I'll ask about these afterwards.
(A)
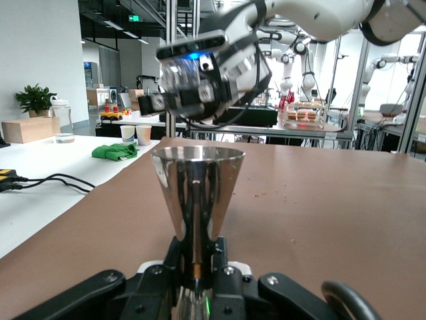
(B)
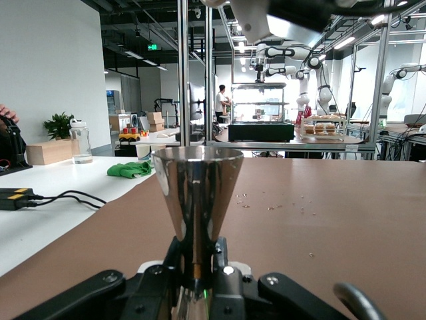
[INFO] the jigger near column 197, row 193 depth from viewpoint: 12 cm
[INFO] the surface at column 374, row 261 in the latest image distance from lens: 42 cm
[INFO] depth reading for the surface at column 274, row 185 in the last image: 84 cm
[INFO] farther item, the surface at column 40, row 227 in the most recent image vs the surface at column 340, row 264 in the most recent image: the surface at column 40, row 227 in the most recent image
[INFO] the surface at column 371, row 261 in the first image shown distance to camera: 44 cm
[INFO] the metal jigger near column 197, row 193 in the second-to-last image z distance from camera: 11 cm
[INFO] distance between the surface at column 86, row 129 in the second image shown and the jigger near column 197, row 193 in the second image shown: 129 cm
